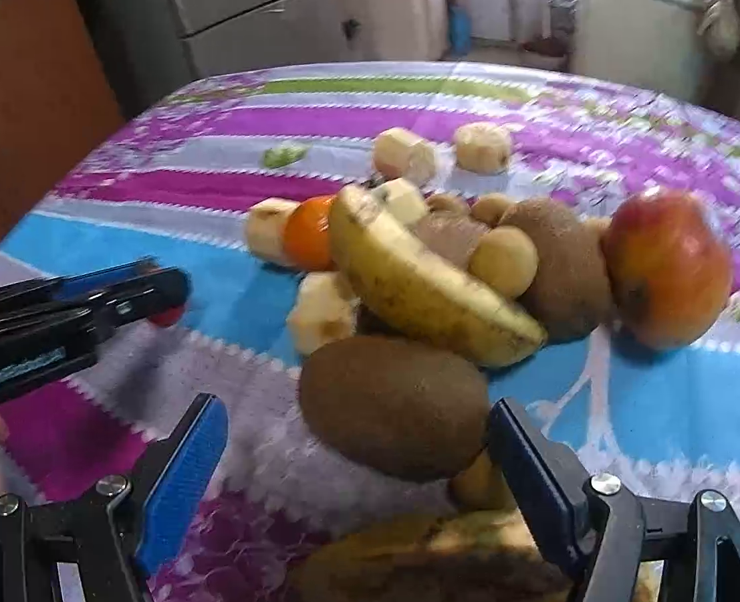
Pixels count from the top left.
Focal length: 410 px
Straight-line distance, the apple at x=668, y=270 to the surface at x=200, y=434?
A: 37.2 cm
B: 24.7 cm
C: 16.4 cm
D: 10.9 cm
C: 16.4 cm
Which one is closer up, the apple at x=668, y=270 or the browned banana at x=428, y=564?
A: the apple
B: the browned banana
B: the browned banana
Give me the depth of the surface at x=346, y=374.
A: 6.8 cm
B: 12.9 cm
B: 12.9 cm
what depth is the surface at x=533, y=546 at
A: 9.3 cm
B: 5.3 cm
A: 9.3 cm
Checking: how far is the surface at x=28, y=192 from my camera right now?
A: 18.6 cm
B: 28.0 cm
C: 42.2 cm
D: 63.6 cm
D: 63.6 cm
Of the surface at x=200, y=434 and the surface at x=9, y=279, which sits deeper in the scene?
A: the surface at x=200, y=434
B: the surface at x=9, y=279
B: the surface at x=9, y=279
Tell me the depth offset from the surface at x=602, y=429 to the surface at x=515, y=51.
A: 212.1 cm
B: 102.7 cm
A: 212.1 cm
